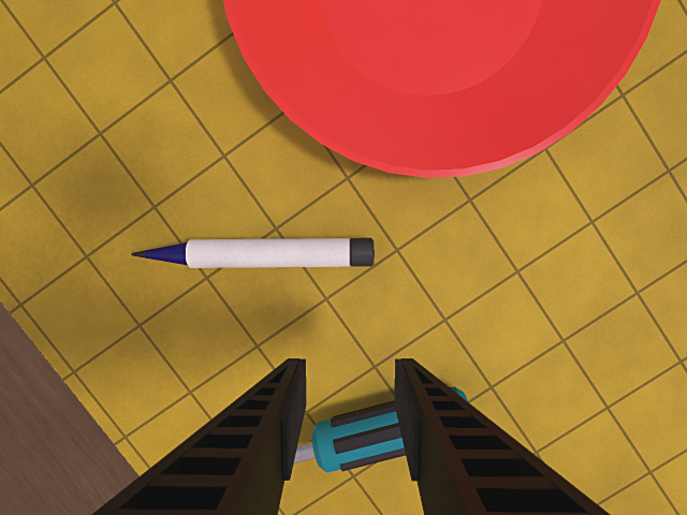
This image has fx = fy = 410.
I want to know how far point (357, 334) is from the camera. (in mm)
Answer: 195 millimeters.
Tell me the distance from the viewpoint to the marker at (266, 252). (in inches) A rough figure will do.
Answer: 7 inches.
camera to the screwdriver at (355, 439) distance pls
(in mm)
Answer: 177 millimeters.
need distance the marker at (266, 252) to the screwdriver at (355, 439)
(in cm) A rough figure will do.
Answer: 9 centimeters.
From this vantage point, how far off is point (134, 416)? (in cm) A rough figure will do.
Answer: 20 centimeters.
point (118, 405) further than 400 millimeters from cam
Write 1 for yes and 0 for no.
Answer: 0
